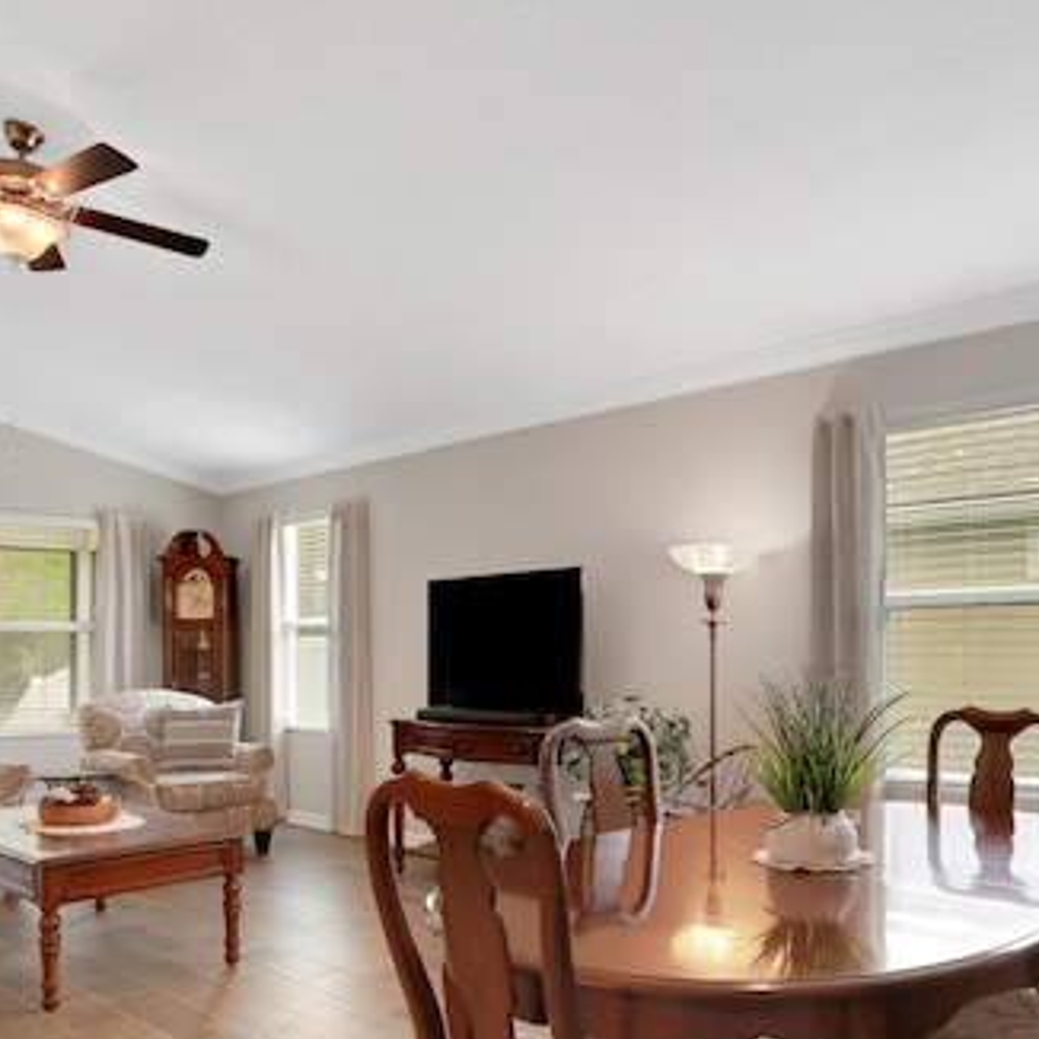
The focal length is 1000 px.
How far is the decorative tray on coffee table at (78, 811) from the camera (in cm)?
385.5
